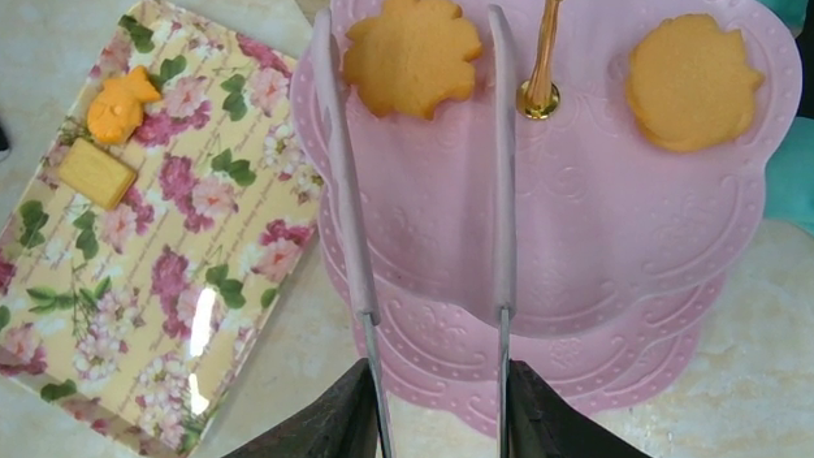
[request] which direction should the gripper slide sideways so it gets farther from the gold post at (x=537, y=95)?
[reply] left
[request] Is the orange cookie at (x=415, y=47) located at a straight-line distance greater than 0.05 m from the gripper's fingertips?
[reply] yes
